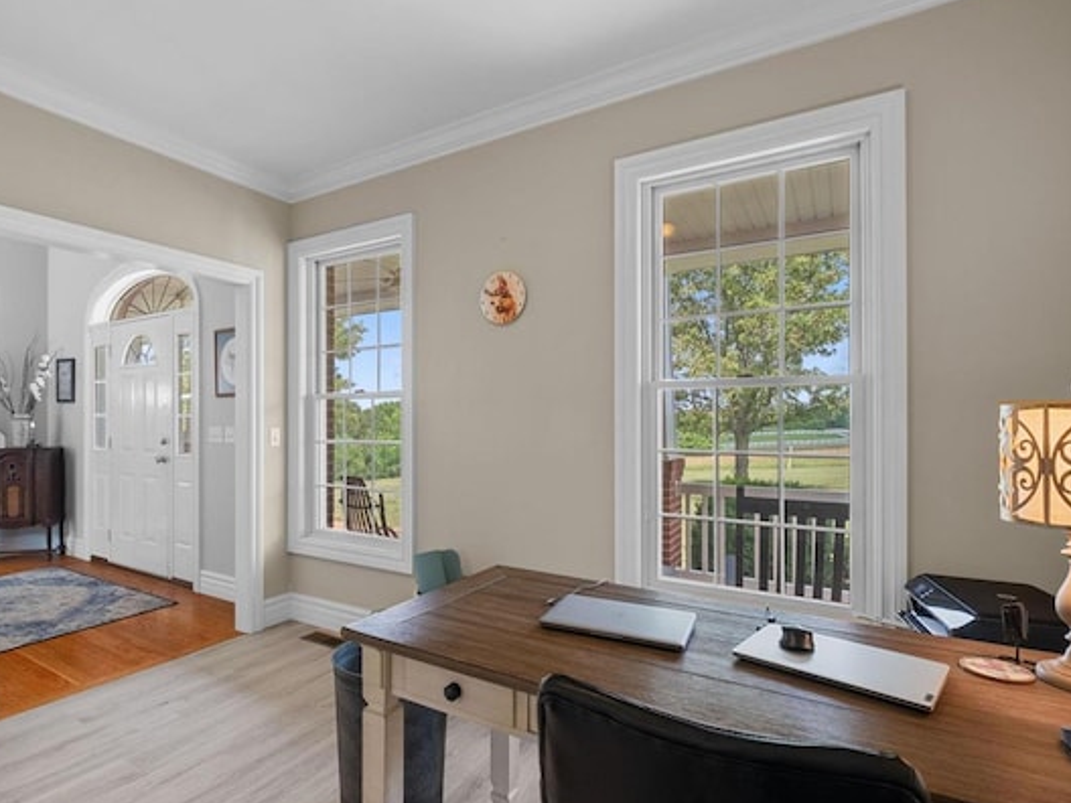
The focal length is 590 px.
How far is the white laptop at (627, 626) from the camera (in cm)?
134.4
